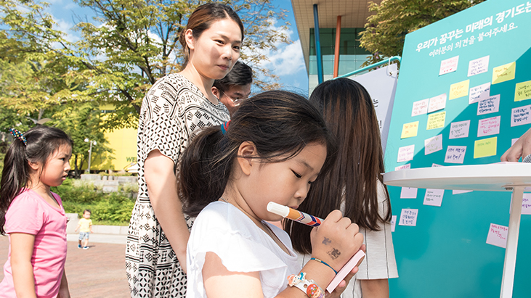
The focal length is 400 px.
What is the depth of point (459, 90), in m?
2.96
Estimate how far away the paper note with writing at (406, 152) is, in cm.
325.6
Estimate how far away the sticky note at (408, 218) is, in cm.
307.2
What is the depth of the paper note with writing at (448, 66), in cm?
309.6
